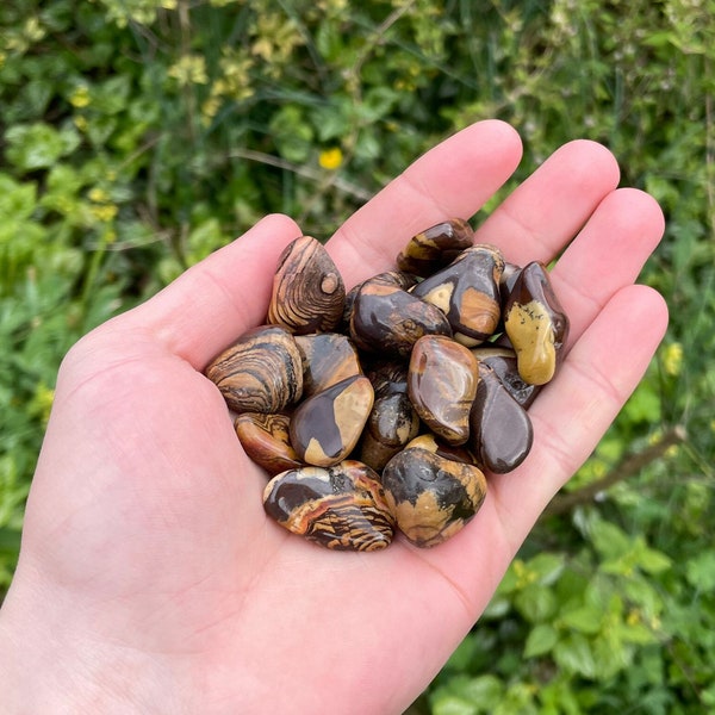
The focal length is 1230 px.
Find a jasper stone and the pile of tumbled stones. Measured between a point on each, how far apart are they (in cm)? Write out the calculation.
Jasper stone: pixel (333, 505), depth ≈ 26.5 cm
Pile of tumbled stones: pixel (391, 387), depth ≈ 28.4 cm
Difference in the image plane ≈ 2.8 cm
Depth difference = 28.4 - 26.5 = 1.9 cm
Distance = sqrt(difference in the image plane^2 + depth difference^2) = sqrt(2.8^2 + 1.9^2) = 3.4 cm
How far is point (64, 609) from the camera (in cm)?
25.0
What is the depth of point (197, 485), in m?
0.251
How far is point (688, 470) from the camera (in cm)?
33.1
